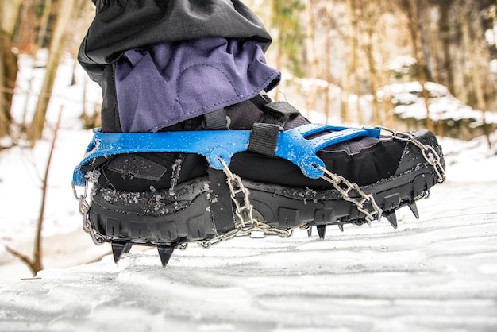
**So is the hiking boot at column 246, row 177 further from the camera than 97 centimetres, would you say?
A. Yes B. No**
B

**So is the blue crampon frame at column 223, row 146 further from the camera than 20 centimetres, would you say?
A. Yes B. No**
A

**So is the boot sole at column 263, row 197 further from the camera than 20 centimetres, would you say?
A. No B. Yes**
B

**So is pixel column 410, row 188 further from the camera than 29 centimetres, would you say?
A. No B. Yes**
B

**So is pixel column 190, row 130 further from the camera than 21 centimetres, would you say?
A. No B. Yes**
B

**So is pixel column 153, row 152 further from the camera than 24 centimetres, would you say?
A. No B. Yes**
B

